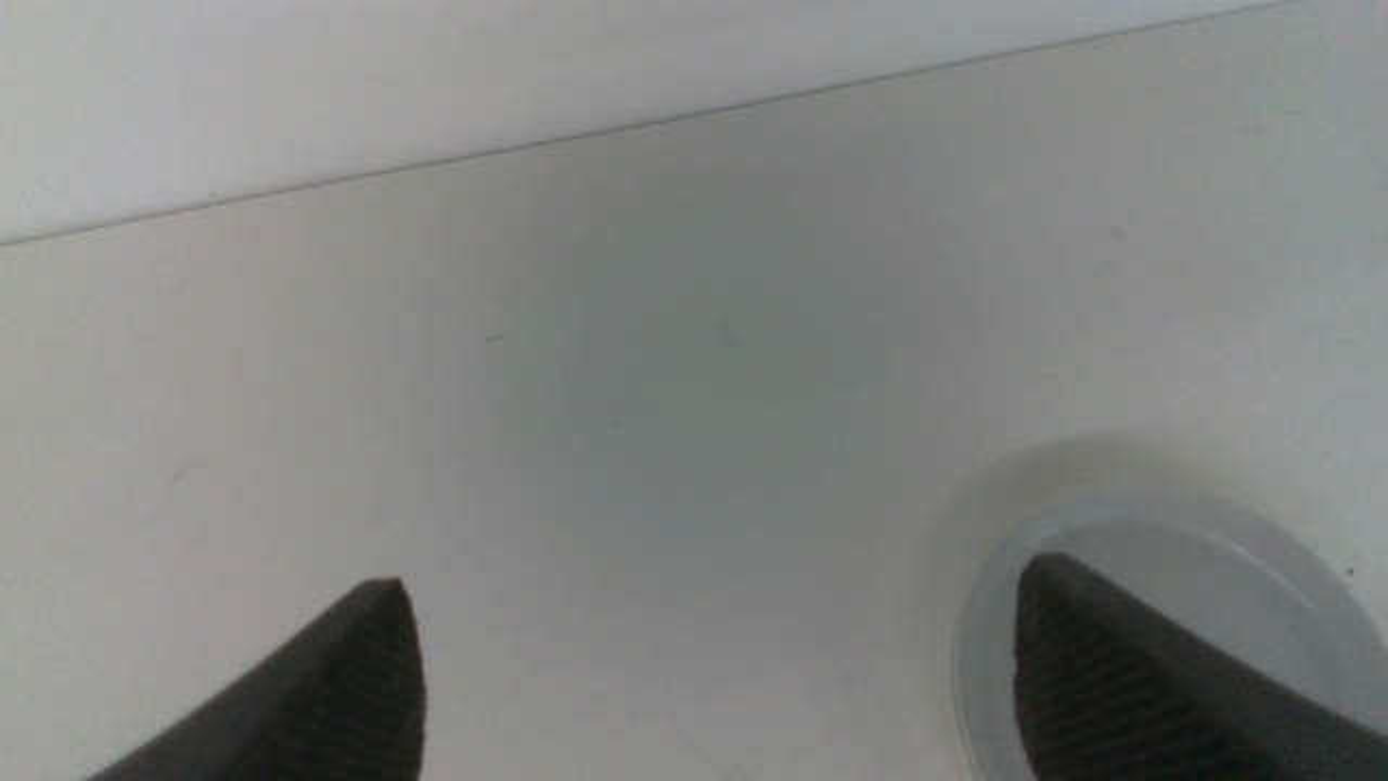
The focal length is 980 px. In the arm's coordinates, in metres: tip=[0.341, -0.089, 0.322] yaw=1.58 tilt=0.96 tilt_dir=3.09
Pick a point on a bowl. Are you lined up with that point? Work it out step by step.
Bowl: pixel (1237, 575)
Spot straight below the gripper: below the picture
Gap right in the picture ≈ 0.258 m
Gap up in the picture ≈ 0.123 m
Picture right, in the arm's axes = (cos(yaw), sin(yaw)) = (cos(1.58), sin(1.58)) = (-0.009, 1.000)
Picture up, in the arm's axes = (-sin(yaw), cos(yaw)) = (-1.000, -0.009)
Move = gap right · picture right + gap up · picture up = 0.258 · (-0.009, 1.000) + 0.123 · (-1.000, -0.009) = (-0.125, 0.257) m
New position = tip + move = (0.341, -0.089) + (-0.125, 0.257) = (0.216, 0.168) m
Length of the move = √((-0.125)² + 0.257²) = 0.286 m
Lined up (within 0.02 m)? 0.286 ≥ 0.02, so no
